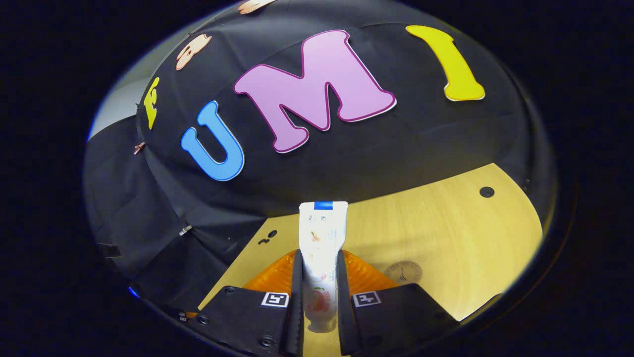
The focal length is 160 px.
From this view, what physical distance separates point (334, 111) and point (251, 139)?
26.9 centimetres

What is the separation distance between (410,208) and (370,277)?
16.74 inches

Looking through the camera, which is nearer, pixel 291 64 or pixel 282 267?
pixel 282 267

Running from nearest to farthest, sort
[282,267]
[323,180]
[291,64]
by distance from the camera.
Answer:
[282,267]
[291,64]
[323,180]

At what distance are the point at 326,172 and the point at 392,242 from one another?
1.018 feet

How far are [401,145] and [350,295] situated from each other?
43.3 centimetres

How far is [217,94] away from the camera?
13.94 inches

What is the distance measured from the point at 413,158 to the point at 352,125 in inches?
8.61

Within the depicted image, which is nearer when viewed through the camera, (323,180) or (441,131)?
(441,131)

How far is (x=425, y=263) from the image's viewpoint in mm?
249

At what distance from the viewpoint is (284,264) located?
11.0 cm

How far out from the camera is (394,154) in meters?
0.416

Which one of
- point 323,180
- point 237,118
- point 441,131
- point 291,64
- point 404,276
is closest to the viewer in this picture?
point 404,276

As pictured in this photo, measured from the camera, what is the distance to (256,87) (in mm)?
331

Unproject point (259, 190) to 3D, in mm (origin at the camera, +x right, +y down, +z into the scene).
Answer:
(-236, 33, 611)

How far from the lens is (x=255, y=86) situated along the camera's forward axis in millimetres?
329

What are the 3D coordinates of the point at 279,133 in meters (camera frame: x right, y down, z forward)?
(-0.108, -0.158, 0.423)

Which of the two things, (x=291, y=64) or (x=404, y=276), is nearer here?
(x=404, y=276)

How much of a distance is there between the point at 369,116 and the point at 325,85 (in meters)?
0.140

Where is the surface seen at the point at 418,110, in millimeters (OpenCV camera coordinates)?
(259, -211, 307)

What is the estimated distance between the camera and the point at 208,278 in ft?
2.282

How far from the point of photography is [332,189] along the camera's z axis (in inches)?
22.10

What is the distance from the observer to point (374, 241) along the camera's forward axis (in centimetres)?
39.7
